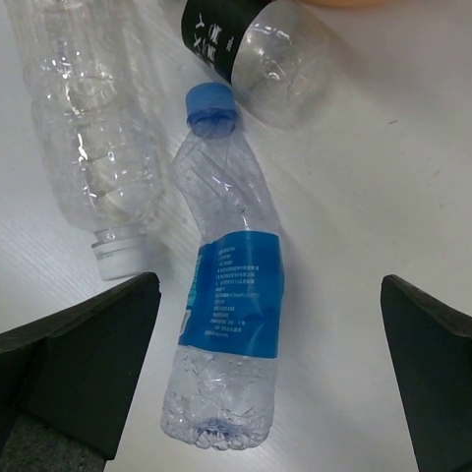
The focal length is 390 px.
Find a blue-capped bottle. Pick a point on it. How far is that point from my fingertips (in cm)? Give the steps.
Where the fingertips would meet: pixel (267, 282), depth ≈ 14.9 cm
Blue-capped bottle: pixel (218, 405), depth ≈ 19.3 cm
Forward = object depth − fingertip depth = 19.3 − 14.9 = 4.4 cm
Right of the fingertips ≈ -2.7 cm
Down from the fingertips ≈ 6.8 cm
Total distance = √(forward² + right² + down²) = √(4.4² + (-2.7)² + 6.8²) = 8.5 cm
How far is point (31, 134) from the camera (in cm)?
27.1
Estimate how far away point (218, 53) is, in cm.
22.8
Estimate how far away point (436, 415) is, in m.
0.095
